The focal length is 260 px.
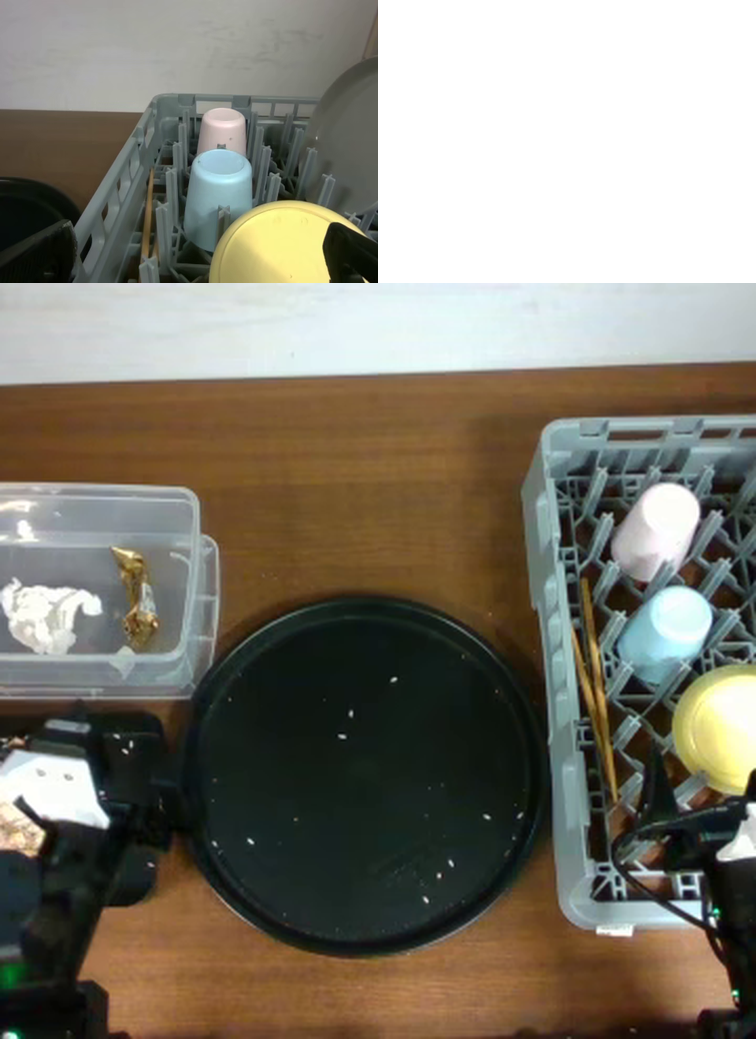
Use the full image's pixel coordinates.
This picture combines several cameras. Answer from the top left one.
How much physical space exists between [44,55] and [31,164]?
0.28 meters

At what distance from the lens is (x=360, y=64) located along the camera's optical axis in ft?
0.97

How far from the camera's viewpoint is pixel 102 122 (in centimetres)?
59.3

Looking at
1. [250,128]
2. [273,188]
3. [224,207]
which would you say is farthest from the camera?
[250,128]

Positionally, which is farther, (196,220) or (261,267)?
(196,220)

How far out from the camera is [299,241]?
18.0 cm

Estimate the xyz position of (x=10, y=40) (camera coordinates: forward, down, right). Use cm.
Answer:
(58.0, -22.8, -40.1)

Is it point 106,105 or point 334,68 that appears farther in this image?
point 106,105

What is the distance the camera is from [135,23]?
0.54 m

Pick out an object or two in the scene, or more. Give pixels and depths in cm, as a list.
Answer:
- yellow bowl [285, 244]: 18.0 cm
- grey-green plate [372, 130]: 27.1 cm
- pink cup [222, 130]: 33.0 cm

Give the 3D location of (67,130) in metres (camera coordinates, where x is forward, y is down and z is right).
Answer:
(0.558, -0.025, -0.263)

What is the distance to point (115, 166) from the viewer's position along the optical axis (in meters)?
0.26

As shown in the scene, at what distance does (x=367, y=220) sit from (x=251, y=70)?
1.256ft

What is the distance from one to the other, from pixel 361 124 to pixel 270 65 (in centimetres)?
30.9

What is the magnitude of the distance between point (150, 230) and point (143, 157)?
0.312ft

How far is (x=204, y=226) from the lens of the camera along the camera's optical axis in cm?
25.4

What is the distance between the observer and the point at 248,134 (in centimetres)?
43.3

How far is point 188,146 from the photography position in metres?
0.43
